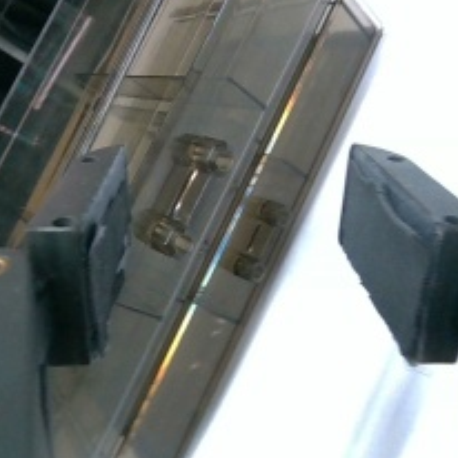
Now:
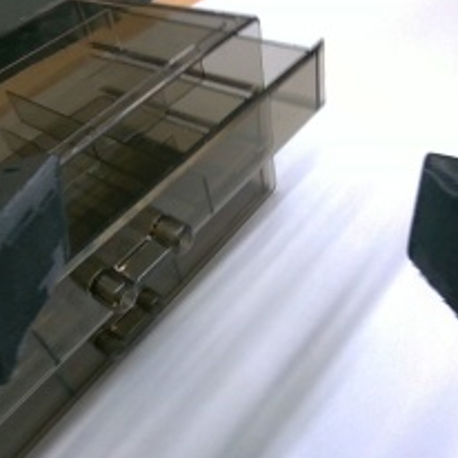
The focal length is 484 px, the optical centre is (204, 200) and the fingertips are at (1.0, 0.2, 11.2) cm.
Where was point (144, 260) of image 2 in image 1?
[194, 194]
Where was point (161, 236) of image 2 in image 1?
[200, 164]
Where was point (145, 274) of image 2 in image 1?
[194, 211]
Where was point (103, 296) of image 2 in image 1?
[159, 249]
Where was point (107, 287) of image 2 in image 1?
[160, 240]
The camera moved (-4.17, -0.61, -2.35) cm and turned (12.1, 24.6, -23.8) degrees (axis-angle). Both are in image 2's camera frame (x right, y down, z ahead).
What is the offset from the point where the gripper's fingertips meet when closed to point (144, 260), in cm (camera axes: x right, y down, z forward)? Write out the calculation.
In image 1: (194, 194)
Lens distortion: small
With the camera's turn undone = (194, 194) rotated by (-12.1, -24.6, 23.8) degrees = (-46, 250)
Disparity in x = -46 - 144 = -190 px
Pixels from centre = -46 - 204 = -250 px
Depth = (focal length × move right - pixels from centre × move ahead) / disparity = (484 × (-4.17) - (-250) × (-2.35)) / (-190) = (-2018.28 - 587.5) / (-190) = -2605.78 / (-190) = 13.7 cm
Right of the camera = (x - centre x) × depth / focal length = (144 - 204) × 13.7 / 484 = -1.7 cm
Down from the camera = (y - centre y) × depth / focal length = (260 - 200) × 13.7 / 484 = 1.7 cm
From the fingertips = (right, down, depth) - fingertips = (-1.7, 1.7, 13.7) - (1.0, 0.2, 11.2) = (-2.7, 1.5, 2.5) cm
Between the fingers? no
